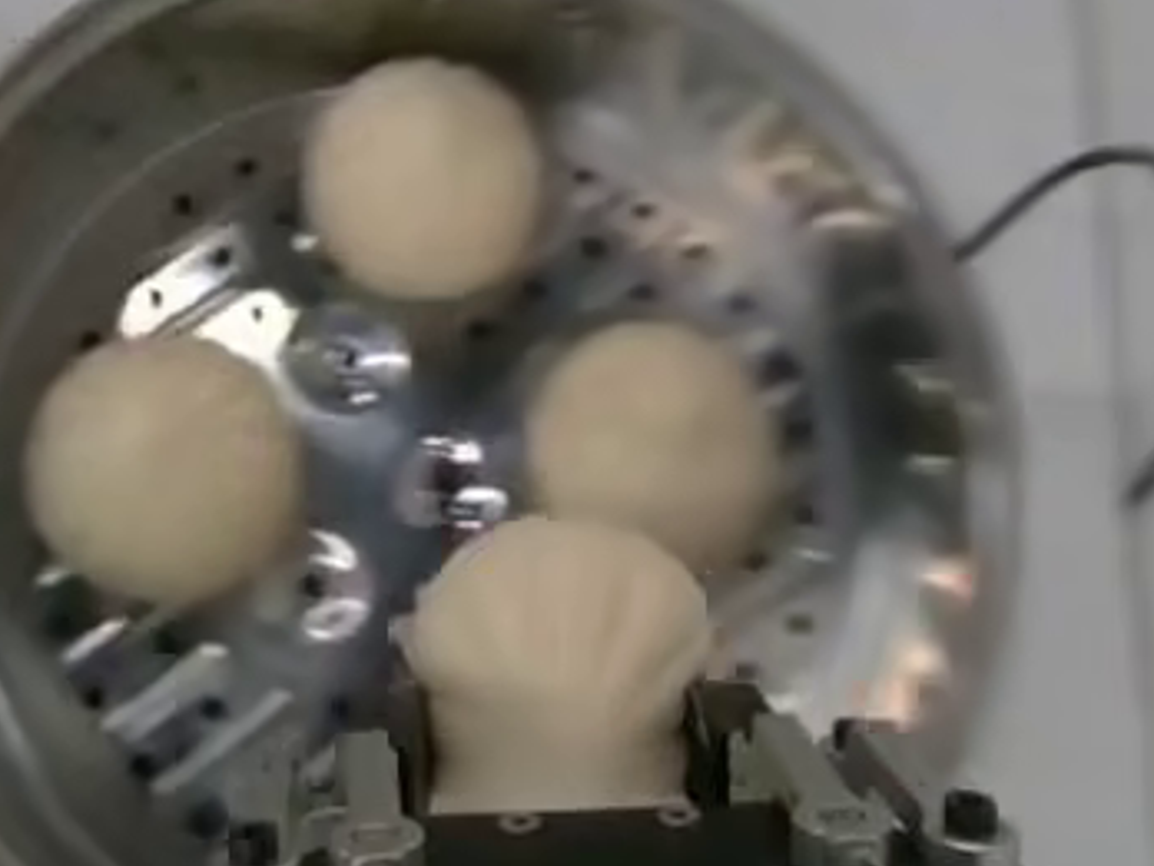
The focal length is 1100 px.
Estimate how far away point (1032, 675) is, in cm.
53.3
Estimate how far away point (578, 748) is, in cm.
22.2
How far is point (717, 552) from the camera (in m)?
0.301
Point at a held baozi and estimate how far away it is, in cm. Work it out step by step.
Position in the image: (558, 655)
Edges: (409, 663), (704, 663)
Size in the image = 704 - 409 = 295 px
Actual size: about 6.3 cm
Distance = focal length * actual size / size in the image = 1100 * 6.3 / 295 = 23.5 cm
